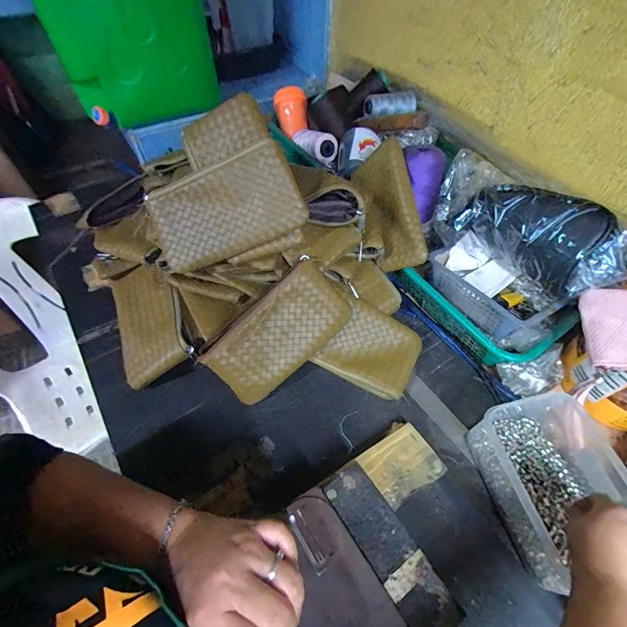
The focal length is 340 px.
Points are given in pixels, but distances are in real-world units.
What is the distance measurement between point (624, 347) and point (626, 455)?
181 mm

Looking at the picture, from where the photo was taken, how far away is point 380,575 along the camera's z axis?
0.328 metres

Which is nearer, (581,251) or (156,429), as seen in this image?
(581,251)

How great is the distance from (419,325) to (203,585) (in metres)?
0.464

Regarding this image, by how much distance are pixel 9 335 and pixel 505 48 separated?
6.595 ft

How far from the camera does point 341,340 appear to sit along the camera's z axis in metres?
0.503

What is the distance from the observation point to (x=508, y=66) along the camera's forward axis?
0.600m

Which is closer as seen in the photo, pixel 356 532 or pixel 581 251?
pixel 356 532

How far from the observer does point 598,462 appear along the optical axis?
0.424m

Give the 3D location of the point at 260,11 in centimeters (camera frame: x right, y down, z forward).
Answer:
(-15.0, -85.9, 96.4)

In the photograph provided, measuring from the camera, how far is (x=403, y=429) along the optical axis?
44.5cm

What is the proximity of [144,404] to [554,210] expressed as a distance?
24.23 inches

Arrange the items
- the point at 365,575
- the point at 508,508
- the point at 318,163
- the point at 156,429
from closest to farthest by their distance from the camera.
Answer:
the point at 365,575 → the point at 508,508 → the point at 156,429 → the point at 318,163

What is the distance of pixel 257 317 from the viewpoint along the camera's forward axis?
446 mm

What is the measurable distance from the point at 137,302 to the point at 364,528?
17.27 inches

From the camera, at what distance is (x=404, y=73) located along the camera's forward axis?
79.5cm

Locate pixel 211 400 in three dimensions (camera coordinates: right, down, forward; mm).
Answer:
(-148, 125, 486)

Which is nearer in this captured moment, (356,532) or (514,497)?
(356,532)

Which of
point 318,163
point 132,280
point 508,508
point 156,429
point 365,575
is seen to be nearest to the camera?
point 365,575

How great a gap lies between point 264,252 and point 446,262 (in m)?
0.282

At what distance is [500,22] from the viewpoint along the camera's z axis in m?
0.580

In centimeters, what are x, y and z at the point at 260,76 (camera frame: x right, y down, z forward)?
(-16.8, -75.4, 107.8)

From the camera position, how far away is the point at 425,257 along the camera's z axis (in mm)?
513
